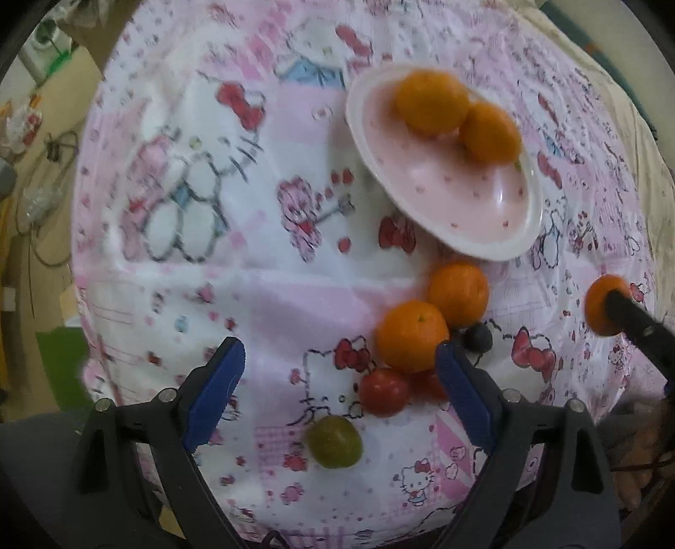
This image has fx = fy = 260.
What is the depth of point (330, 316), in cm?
14.8
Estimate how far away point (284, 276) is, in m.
0.141
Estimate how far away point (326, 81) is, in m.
0.169
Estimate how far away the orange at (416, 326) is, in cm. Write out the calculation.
True size ≈ 4.2 cm
Edge pixels: (393, 369), (429, 303)
Size in pixels = √((429 − 393)² + (369 − 303)²) = 75 px
Distance from the camera = focal length × true size ÷ size in pixels = 260 × 4.2 ÷ 75 = 14.6 cm
